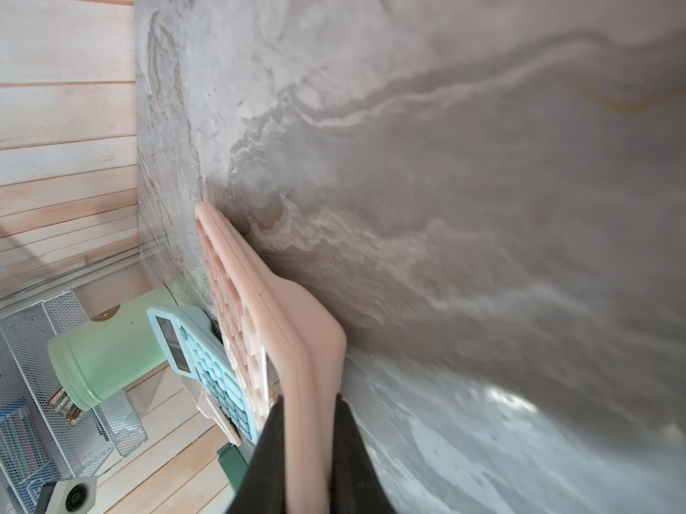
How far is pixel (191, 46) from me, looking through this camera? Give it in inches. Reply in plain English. Maybe 4.2 in.
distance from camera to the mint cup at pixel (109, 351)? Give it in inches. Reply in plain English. Depth: 14.0 in.
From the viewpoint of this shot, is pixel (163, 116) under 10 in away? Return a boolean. True
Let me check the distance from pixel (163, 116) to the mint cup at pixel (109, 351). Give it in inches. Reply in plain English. Around 13.7 in, point to point.
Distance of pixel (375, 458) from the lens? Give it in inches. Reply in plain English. The camera is 5.4 in from pixel (375, 458).
